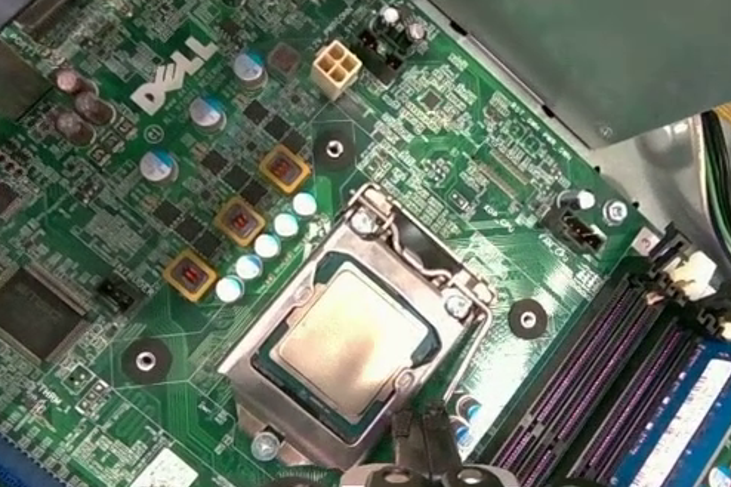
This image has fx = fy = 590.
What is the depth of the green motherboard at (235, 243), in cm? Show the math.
Actual size ≈ 16.3 cm
Edges: (50, 471), (423, 12)
Size in pixels = √((423 − 50)² + (471 − 12)²) = 591 px
Distance from the camera = focal length × actual size ÷ size in pixels = 590 × 16.3 ÷ 591 = 16.3 cm
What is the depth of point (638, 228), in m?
0.186
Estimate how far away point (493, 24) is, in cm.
17.6
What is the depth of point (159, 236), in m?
0.158
